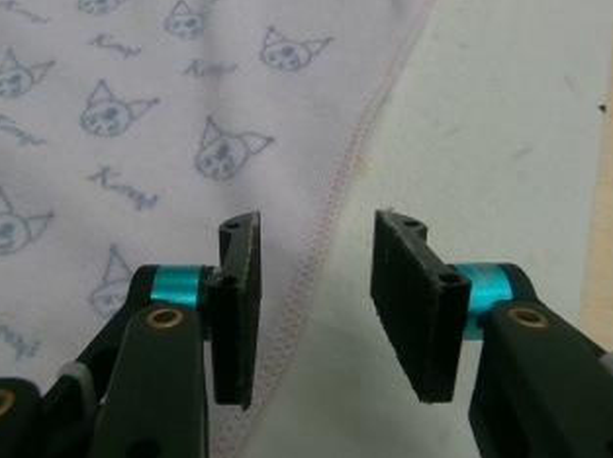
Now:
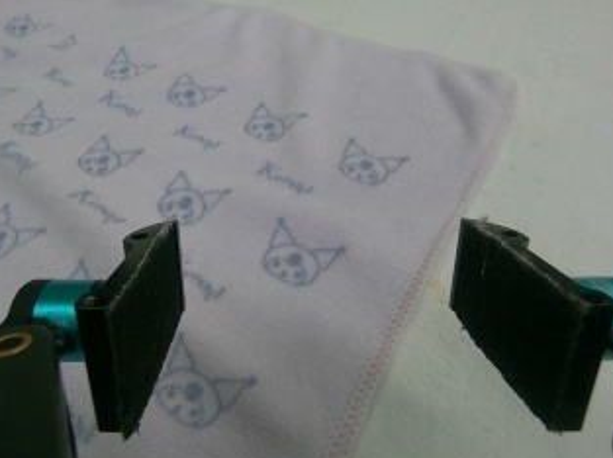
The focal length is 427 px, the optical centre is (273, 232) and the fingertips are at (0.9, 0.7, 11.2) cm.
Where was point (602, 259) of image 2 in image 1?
[522, 115]
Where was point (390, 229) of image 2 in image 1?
[316, 112]
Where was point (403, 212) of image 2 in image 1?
[328, 94]
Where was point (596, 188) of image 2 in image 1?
[519, 47]
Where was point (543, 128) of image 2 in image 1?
out of view
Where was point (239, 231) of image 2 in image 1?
[169, 136]
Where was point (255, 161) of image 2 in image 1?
[180, 61]
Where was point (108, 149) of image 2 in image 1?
[18, 66]
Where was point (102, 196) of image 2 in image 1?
[18, 120]
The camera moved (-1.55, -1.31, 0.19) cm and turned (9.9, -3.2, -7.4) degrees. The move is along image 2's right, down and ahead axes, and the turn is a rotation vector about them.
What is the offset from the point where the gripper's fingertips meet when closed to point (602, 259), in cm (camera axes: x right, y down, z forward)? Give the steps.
Same point in image 1: (522, 115)
Lens distortion: small
Without the rotation = (522, 115) rotated by (-9.9, 3.2, 7.4) degrees = (557, 223)
Shift in x = 557 - 602 = -45 px
Pixels from centre = 557 - 273 = 284 px
Depth = (focal length × move right - pixels from centre × move ahead) / shift = (427 × (-1.55) - 284 × 0.19) / (-45) = (-661.85 - 53.96) / (-45) = -715.81 / (-45) = 15.9 cm
Right of the camera = (x - centre x) × depth / focal length = (602 - 273) × 15.9 / 427 = 12.3 cm
Down from the camera = (y - centre y) × depth / focal length = (259 - 232) × 15.9 / 427 = 1.0 cm
From the fingertips = (right, down, depth) - fingertips = (12.3, 1.0, 15.9) - (0.9, 0.7, 11.2) = (11.4, 0.3, 4.7) cm
Is that point where the fingertips would close? no
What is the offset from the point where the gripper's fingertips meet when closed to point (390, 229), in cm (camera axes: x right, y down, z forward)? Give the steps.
Same point in image 1: (316, 112)
Lens distortion: small
Without the rotation = (316, 112) rotated by (-9.9, 3.2, 7.4) degrees = (349, 196)
Shift in x = 349 - 390 = -41 px
Pixels from centre = 349 - 273 = 76 px
Depth = (focal length × move right - pixels from centre × move ahead) / shift = (427 × (-1.55) - 76 × 0.19) / (-41) = (-661.85 - 14.44) / (-41) = -676.29 / (-41) = 16.5 cm
Right of the camera = (x - centre x) × depth / focal length = (390 - 273) × 16.5 / 427 = 4.5 cm
Down from the camera = (y - centre y) × depth / focal length = (229 - 232) × 16.5 / 427 = -0.1 cm
From the fingertips = (right, down, depth) - fingertips = (4.5, -0.1, 16.5) - (0.9, 0.7, 11.2) = (3.6, -0.8, 5.3) cm
Is that point where the fingertips would close? no
